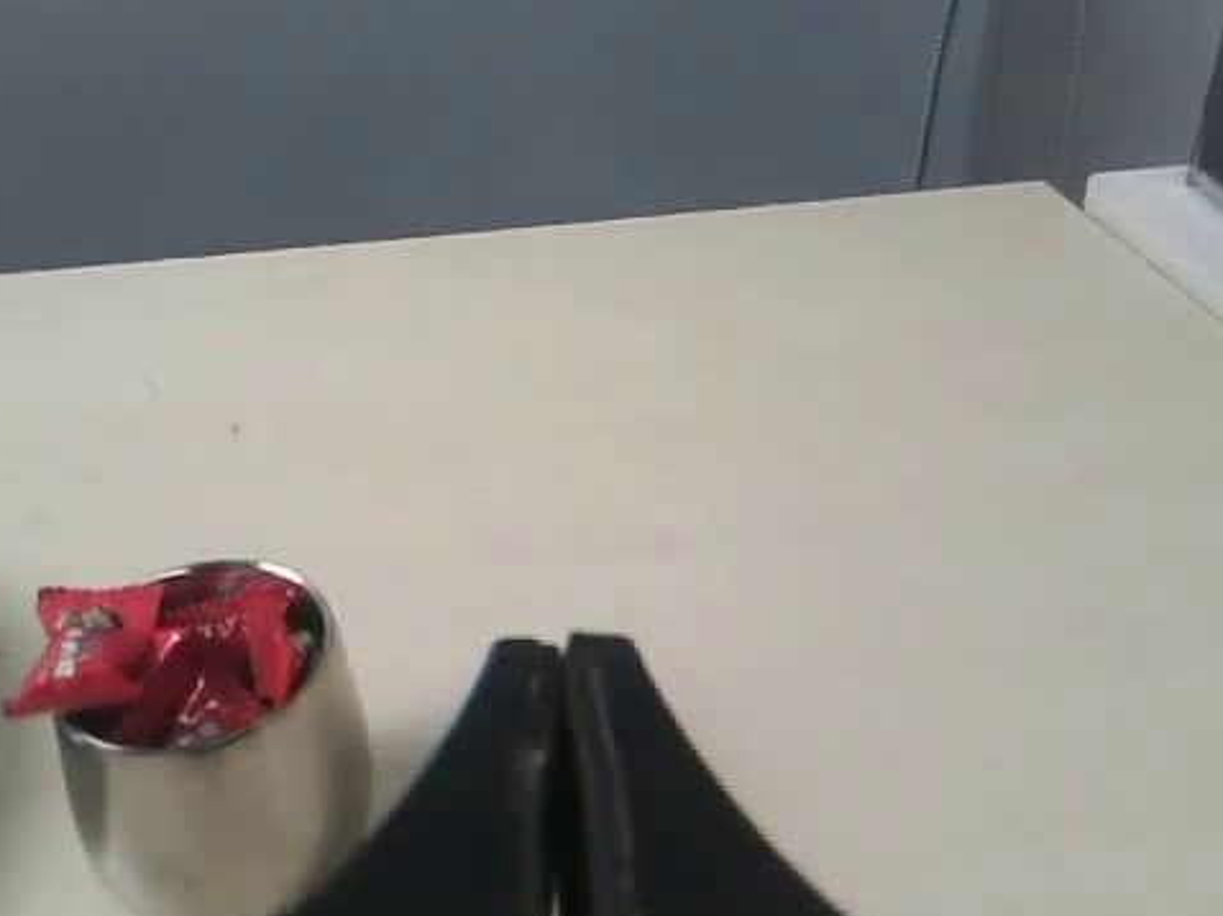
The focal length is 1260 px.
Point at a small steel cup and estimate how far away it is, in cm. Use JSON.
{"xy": [228, 802], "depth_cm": 28.9}
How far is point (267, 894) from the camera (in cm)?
30.7
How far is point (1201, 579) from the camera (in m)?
0.43
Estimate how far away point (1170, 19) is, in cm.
83.7
